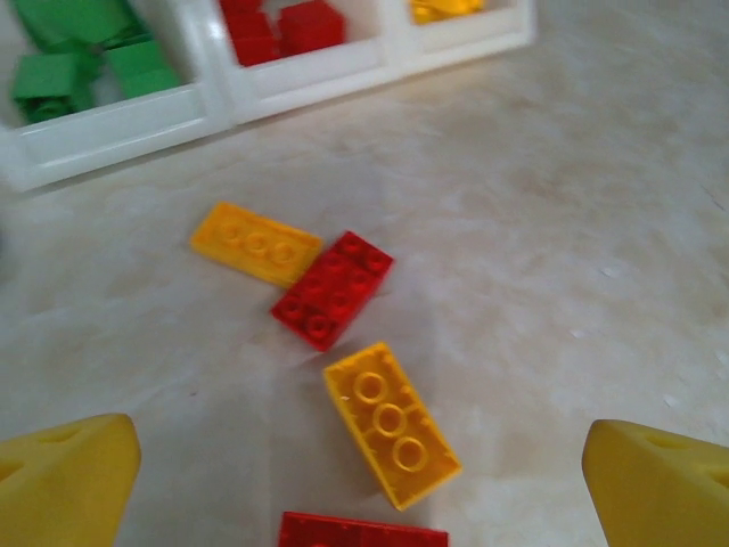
Does nudging the loose yellow lego at column 391, row 423 on its right side, as the camera sees it, move it farther or closer, relative to the flat yellow-orange lego at column 254, row 243? -> closer
Approaching the loose yellow lego at column 391, row 423 to sweep it apart from the flat yellow-orange lego at column 254, row 243: come at it from the right or left, in camera terms? -> left
